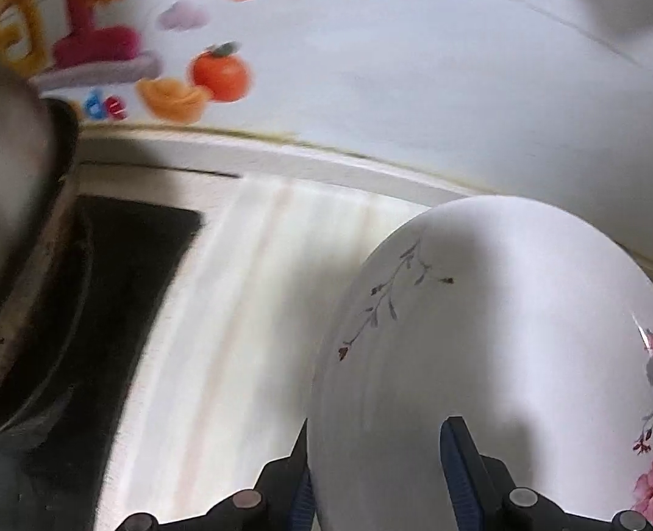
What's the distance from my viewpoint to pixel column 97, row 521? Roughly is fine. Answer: 21 cm
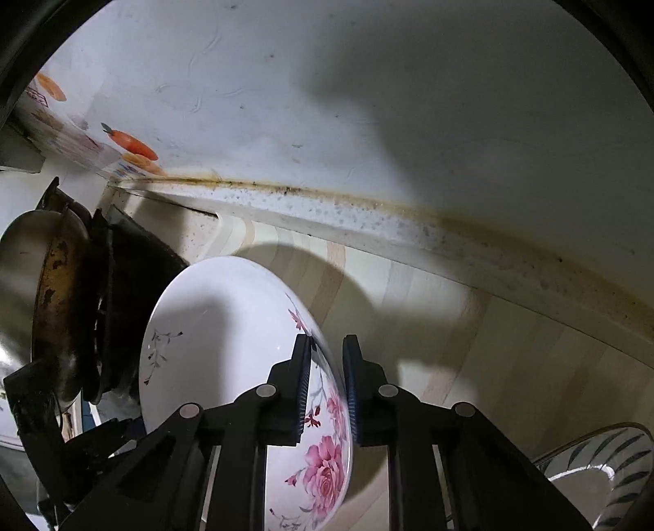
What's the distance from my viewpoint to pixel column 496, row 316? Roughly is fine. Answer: 10 cm
